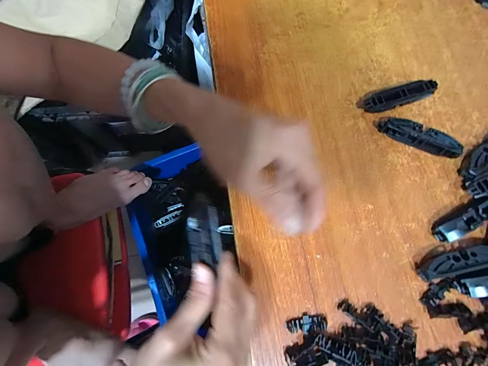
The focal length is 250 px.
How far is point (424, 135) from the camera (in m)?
0.245
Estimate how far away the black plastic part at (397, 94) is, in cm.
26.6
